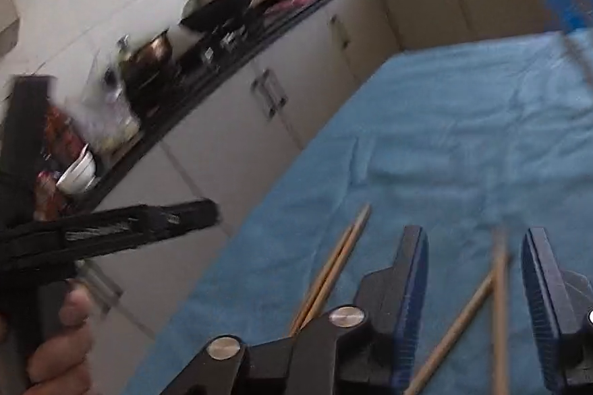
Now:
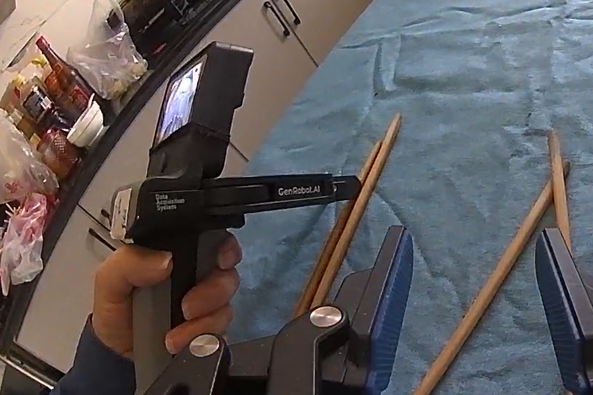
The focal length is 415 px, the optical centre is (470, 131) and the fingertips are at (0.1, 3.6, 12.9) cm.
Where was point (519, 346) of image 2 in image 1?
out of view
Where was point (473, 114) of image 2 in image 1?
[433, 208]
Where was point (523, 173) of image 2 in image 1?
[471, 262]
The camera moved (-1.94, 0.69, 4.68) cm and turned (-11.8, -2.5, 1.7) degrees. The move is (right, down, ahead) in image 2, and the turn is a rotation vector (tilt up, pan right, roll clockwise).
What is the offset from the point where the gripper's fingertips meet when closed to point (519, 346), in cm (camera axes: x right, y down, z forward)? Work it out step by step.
In image 1: out of view, so can't triangulate
Depth by eye: about 20.1 cm
Right of the camera: about 2.6 cm
Down from the camera: about 11.6 cm
From the fingertips = (right, down, depth) - fingertips = (2.6, 11.6, 20.1) - (0.1, 3.6, 12.9) = (2.5, 8.0, 7.2) cm
Between the fingers? no
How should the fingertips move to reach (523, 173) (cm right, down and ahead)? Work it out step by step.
In image 1: (471, 262)
Lens distortion: small
Corrected for the turn = (471, 262) rotated by (11.8, 2.5, -1.7) degrees = (491, 172)
Disparity in x = 491 - 523 = -32 px
Pixels from centre = 491 - 470 = 21 px
Depth = (focal length * move right - pixels from centre * move ahead) / disparity = (415 * (-1.94) - 21 * 4.68) / (-32) = (-805.1 - 98.28) / (-32) = -903.38 / (-32) = 28.2 cm
Right of the camera = (x - centre x) * depth / focal length = (523 - 470) * 28.2 / 415 = 3.6 cm
Down from the camera = (y - centre y) * depth / focal length = (173 - 131) * 28.2 / 415 = 2.9 cm
From the fingertips = (right, down, depth) - fingertips = (3.6, 2.9, 28.2) - (0.1, 3.6, 12.9) = (3.5, -0.7, 15.3) cm
Between the fingers? no
